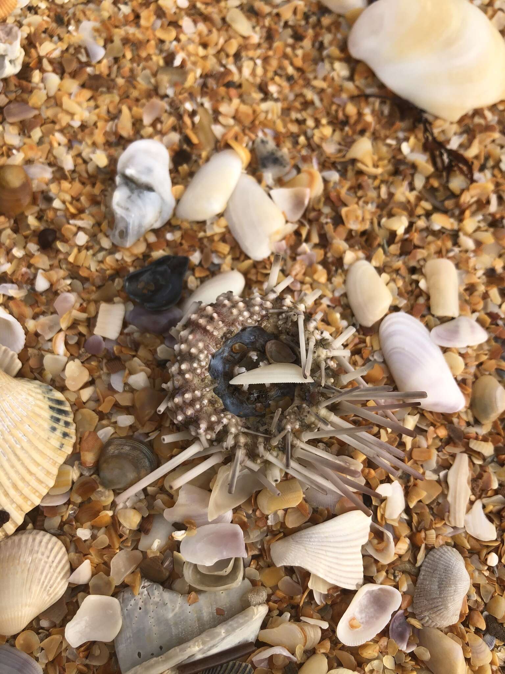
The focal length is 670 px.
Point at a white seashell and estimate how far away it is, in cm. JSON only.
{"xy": [141, 191], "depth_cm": 15.3}
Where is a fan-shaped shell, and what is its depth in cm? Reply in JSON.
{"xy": [328, 549], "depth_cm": 14.4}
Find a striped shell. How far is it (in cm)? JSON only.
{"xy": [440, 587], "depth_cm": 14.7}
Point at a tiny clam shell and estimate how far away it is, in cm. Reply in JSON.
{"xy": [418, 363], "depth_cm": 15.5}
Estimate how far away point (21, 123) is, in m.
0.157
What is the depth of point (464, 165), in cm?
17.1
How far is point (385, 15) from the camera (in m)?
0.165
